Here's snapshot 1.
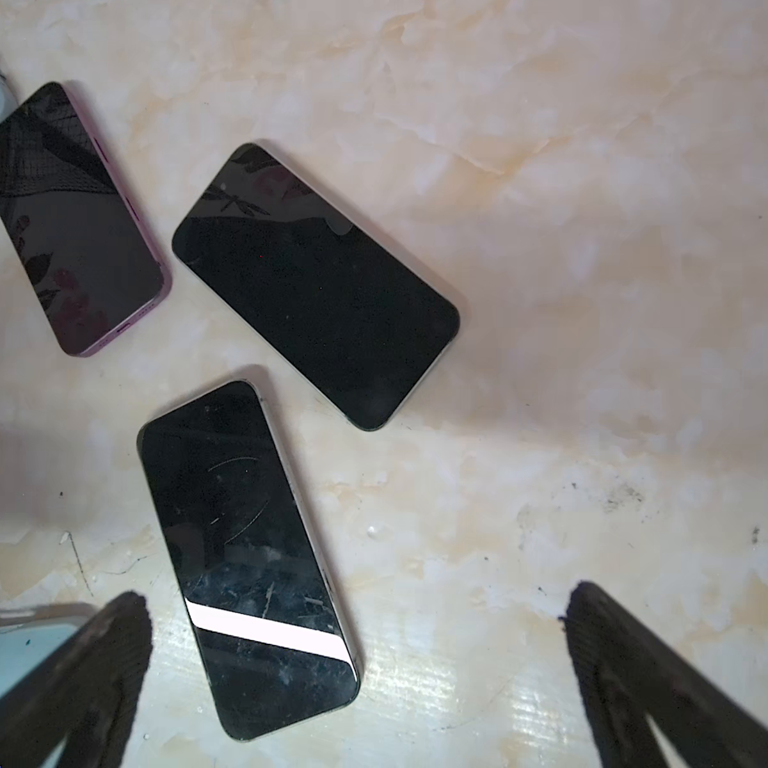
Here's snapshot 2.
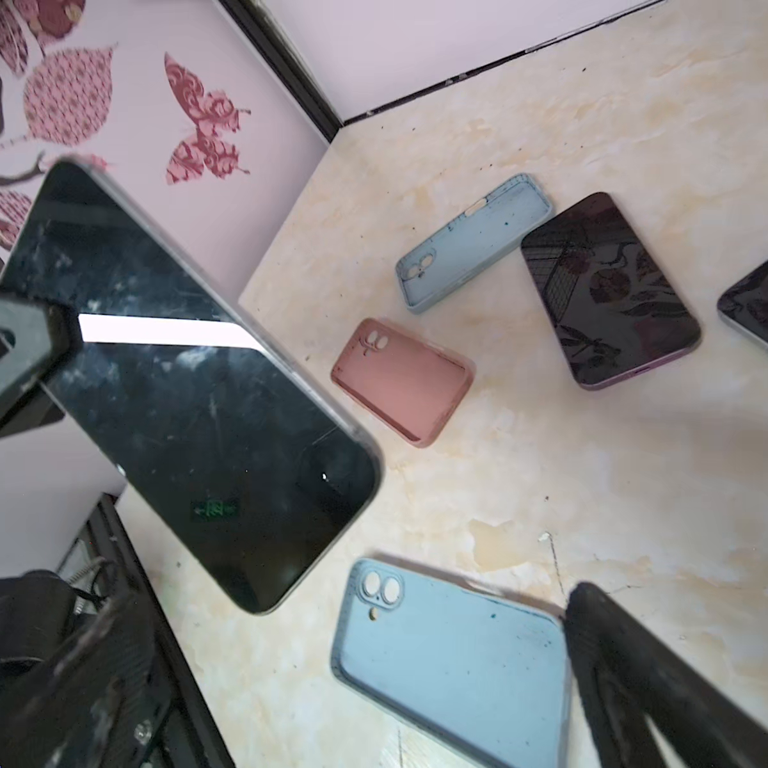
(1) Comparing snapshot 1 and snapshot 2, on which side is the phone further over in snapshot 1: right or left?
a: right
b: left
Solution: b
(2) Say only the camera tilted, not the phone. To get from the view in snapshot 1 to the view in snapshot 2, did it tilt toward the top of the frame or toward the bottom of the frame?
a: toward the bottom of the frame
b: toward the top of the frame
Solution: a
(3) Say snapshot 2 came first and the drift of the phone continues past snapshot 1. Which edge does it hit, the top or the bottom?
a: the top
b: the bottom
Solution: b
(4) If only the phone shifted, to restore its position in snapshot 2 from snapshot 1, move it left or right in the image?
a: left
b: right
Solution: b
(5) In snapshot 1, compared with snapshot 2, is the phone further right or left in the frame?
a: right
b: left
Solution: b
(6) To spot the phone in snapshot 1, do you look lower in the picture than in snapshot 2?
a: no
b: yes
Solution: b
